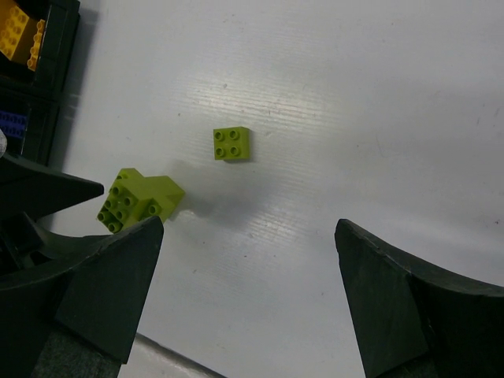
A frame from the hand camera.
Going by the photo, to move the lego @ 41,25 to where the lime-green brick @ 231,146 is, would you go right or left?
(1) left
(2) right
2
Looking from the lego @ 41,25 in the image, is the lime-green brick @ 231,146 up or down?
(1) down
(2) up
1
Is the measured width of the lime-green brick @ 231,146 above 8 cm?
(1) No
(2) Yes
1
